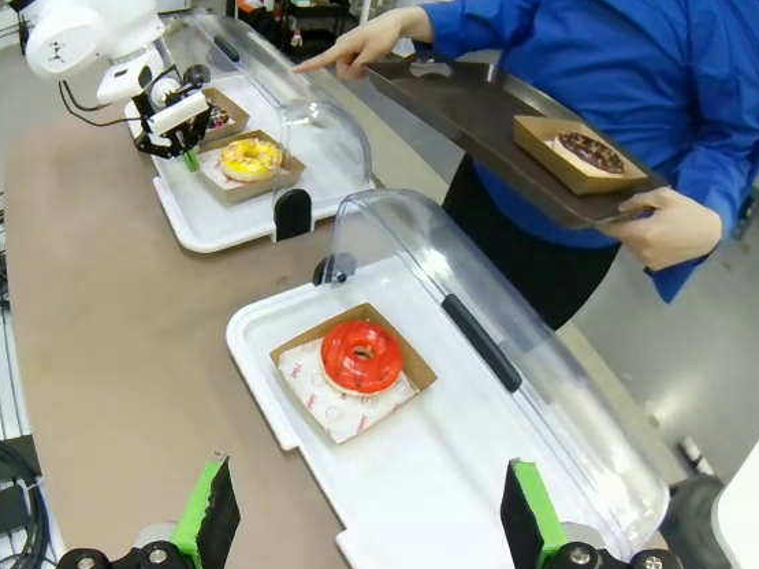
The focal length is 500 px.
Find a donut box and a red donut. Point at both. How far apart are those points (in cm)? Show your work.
Donut box: at (345, 415), depth ≈ 52.9 cm
Red donut: at (363, 360), depth ≈ 53.9 cm
Offset across the image ≈ 6.2 cm
Depth offset = 53.9 - 52.9 = 1.0 cm
Total distance = sqrt(offset across the image^2 + depth offset^2) = sqrt(6.2^2 + 1.0^2) = 6.3 cm
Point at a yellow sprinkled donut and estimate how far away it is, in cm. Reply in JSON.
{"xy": [250, 160], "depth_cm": 70.5}
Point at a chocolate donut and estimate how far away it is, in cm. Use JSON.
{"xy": [587, 148], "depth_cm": 48.7}
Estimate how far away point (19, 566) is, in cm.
48.1
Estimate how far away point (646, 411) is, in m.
1.755
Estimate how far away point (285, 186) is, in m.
0.723
